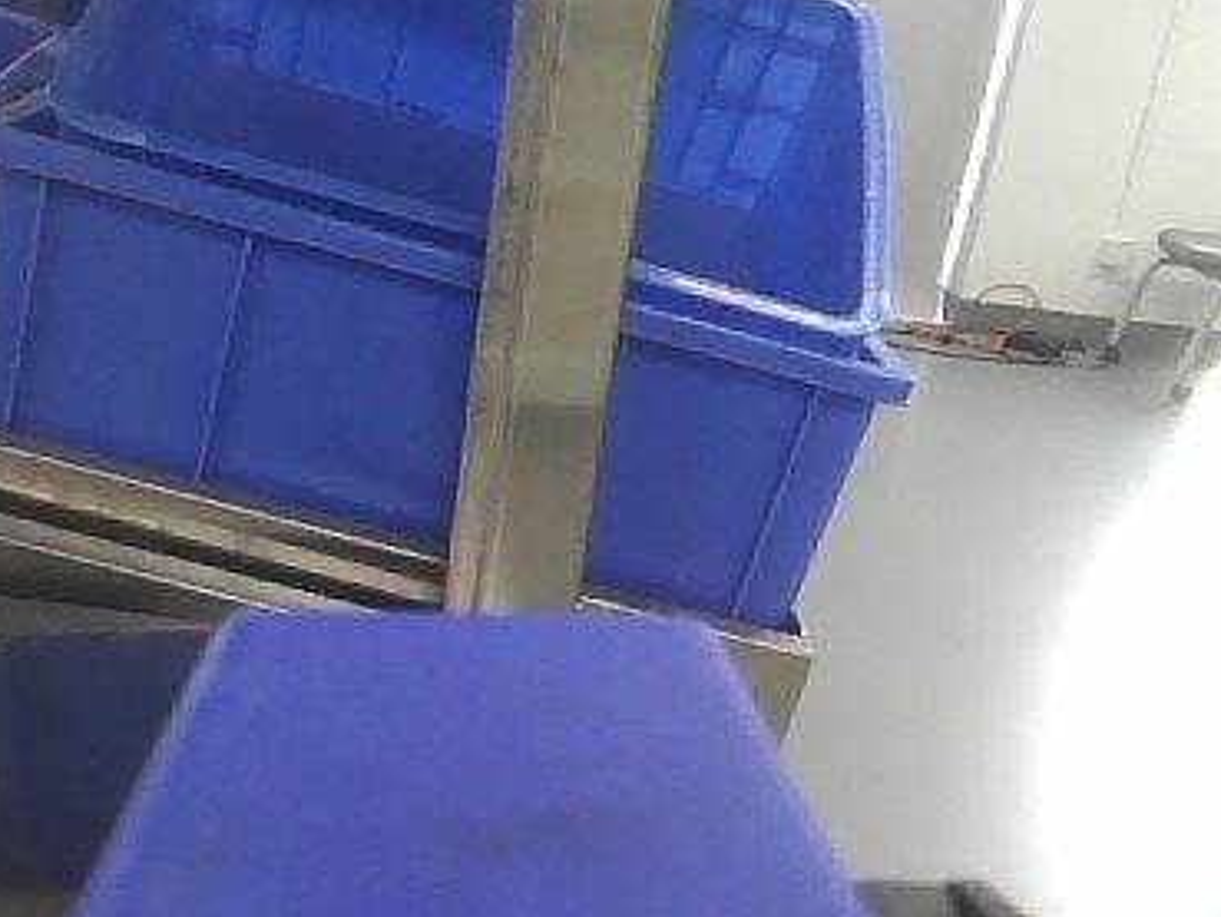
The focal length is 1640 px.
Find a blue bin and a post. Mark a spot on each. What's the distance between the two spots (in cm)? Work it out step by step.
Blue bin: at (398, 246), depth: about 79.3 cm
Post: at (577, 210), depth: about 72.4 cm
Gap in the image plane: about 8.1 cm
Depth gap = 79.3 - 72.4 = 6.9 cm
Total distance = sqrt(gap in the image plane^2 + depth gap^2) = sqrt(8.1^2 + 6.9^2) = 10.6 cm
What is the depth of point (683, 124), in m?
1.094
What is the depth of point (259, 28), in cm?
106.7
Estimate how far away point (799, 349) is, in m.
0.811
